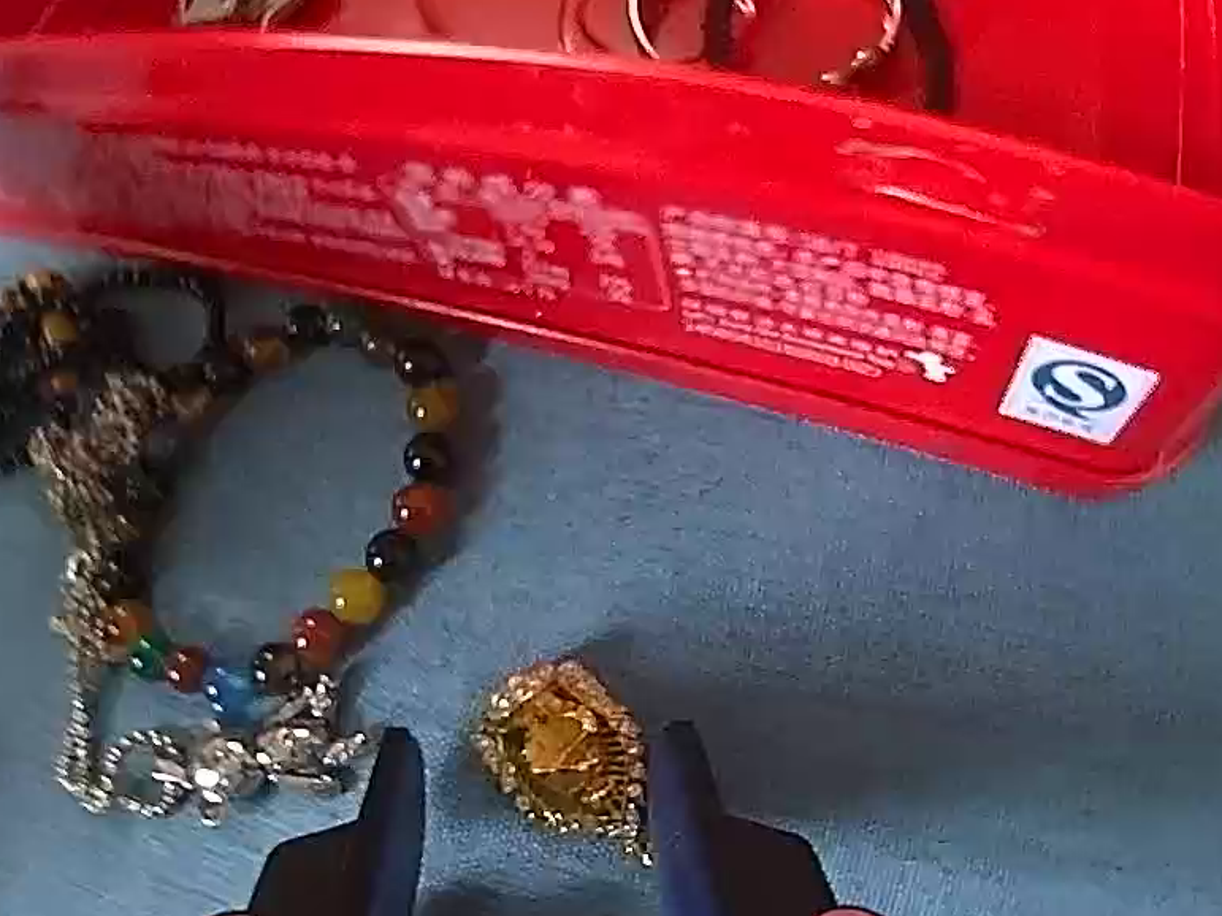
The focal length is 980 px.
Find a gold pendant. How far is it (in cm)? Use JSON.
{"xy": [558, 748], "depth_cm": 11.9}
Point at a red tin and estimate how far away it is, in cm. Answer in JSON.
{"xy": [850, 251], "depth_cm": 8.7}
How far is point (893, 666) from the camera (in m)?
0.115
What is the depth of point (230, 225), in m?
0.134
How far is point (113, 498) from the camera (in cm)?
14.7
